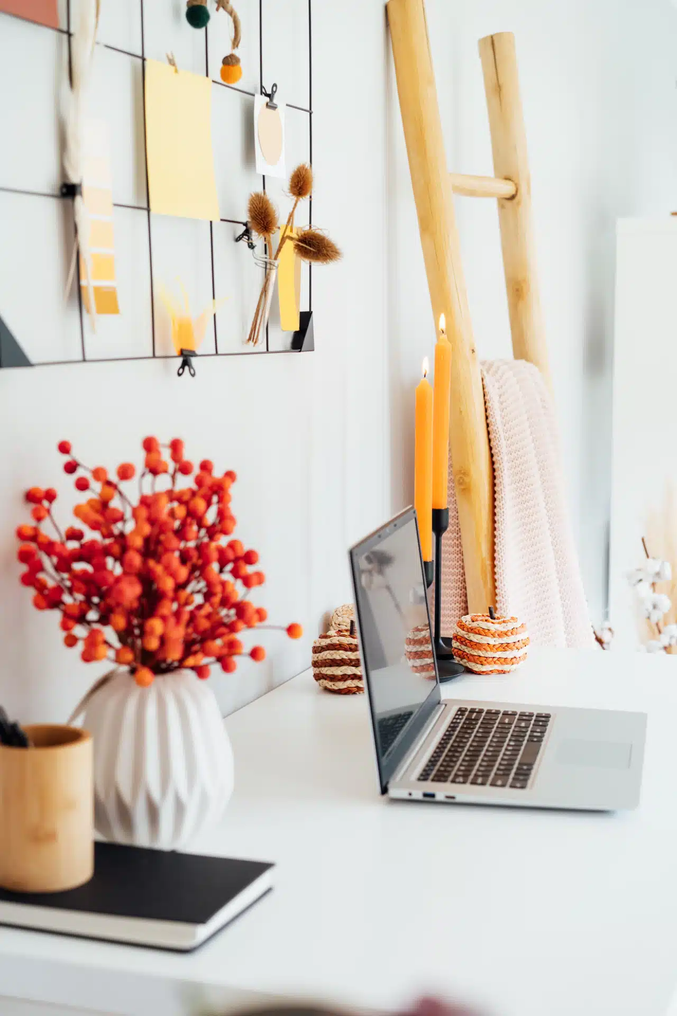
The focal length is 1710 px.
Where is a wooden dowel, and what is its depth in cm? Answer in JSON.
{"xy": [519, 205], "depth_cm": 248.4}
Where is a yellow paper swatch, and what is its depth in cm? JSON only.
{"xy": [99, 219], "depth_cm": 155.4}
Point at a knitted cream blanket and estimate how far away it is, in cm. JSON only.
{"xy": [523, 516], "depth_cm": 231.2}
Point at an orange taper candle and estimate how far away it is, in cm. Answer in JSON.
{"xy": [424, 462], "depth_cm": 190.7}
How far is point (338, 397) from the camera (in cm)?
207.6
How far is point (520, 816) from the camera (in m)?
1.518
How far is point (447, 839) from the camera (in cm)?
147.6
